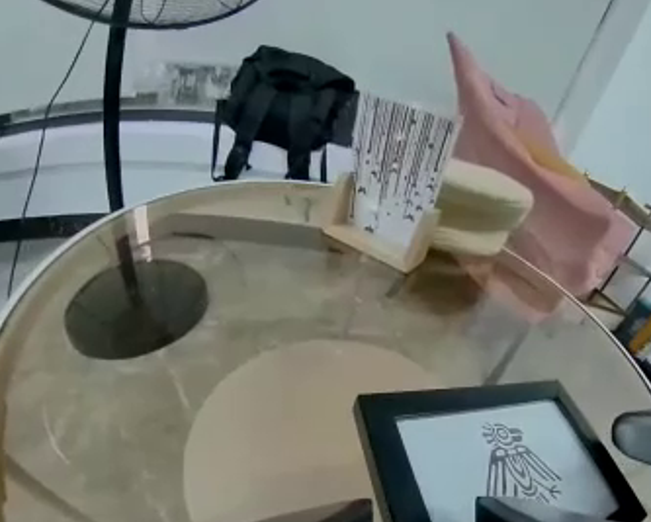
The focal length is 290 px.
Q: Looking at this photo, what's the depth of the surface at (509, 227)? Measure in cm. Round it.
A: 35
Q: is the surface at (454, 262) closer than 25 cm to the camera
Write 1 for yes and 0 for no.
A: 0
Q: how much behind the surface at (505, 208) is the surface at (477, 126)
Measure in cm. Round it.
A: 39
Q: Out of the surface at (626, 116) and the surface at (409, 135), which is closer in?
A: surface at (409, 135)
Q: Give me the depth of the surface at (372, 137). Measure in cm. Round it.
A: 27
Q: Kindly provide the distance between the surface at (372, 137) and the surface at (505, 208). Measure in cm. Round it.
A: 17
